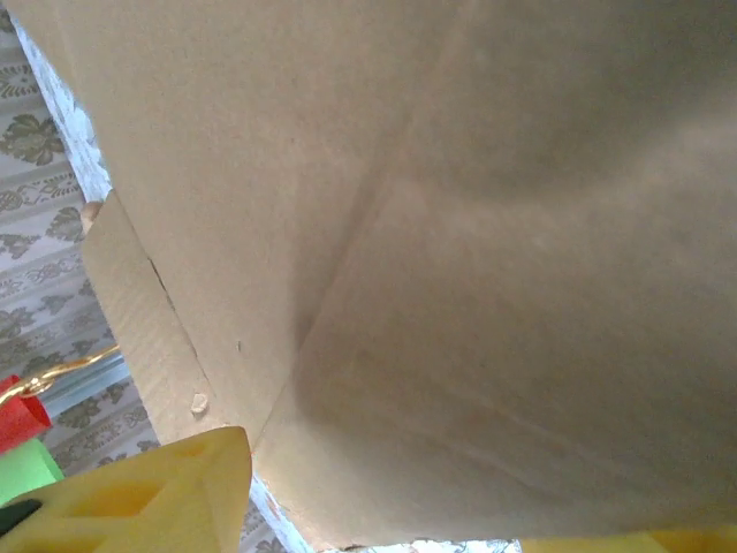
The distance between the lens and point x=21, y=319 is 67.1 centimeters.
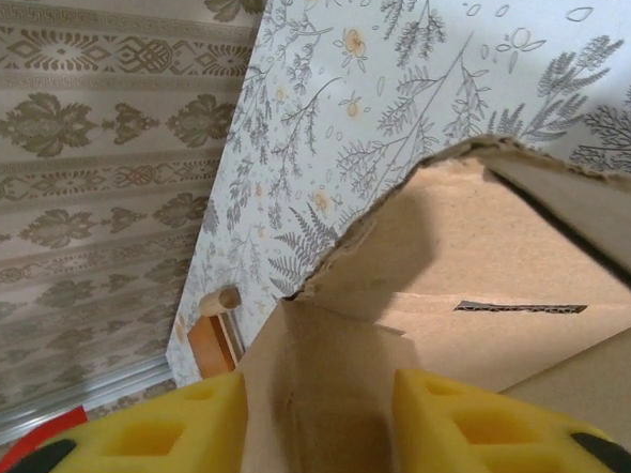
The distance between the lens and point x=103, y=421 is 6.9 centimeters.
